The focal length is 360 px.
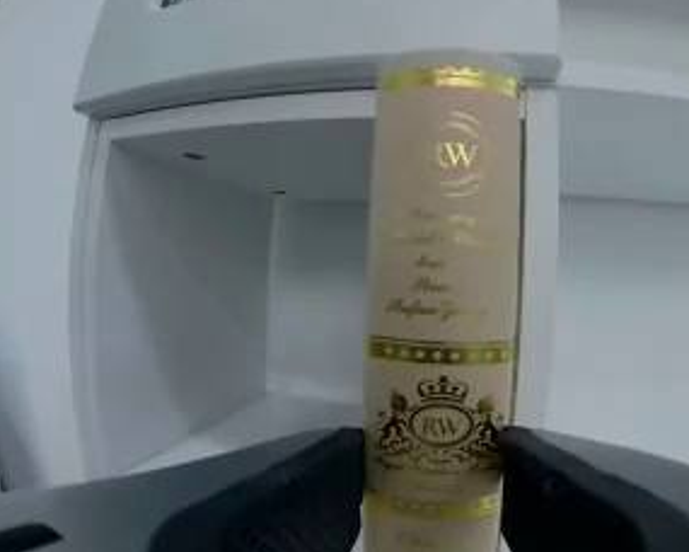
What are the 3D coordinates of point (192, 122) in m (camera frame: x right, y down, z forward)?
(-0.091, -0.086, 0.204)

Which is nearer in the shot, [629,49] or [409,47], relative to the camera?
[409,47]

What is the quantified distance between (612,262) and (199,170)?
16.58 inches

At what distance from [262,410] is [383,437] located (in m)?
0.315

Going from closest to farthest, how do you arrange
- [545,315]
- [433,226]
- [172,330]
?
[433,226]
[545,315]
[172,330]

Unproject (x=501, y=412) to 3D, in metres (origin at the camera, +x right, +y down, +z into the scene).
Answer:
(0.043, 0.040, 0.094)

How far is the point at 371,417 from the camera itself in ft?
0.342

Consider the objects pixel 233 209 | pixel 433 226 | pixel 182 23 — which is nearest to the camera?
pixel 433 226

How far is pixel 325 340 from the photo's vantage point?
416 millimetres

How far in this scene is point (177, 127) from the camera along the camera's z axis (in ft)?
0.681

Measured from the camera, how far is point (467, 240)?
92 millimetres

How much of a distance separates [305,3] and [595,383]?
1.426ft

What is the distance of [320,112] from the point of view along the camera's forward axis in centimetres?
17.7

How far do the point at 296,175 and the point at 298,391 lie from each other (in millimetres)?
247

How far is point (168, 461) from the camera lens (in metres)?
0.275

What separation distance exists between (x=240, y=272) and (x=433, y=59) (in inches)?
12.92

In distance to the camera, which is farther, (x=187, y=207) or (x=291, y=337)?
(x=291, y=337)

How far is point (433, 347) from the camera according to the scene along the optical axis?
0.095m

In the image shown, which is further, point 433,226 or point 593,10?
point 593,10

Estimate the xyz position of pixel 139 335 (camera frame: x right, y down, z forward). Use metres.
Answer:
(-0.152, 0.044, 0.267)

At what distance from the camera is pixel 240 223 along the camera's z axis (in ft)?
1.248

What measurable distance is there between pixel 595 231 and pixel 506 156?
0.332 metres

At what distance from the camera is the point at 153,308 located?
0.280m
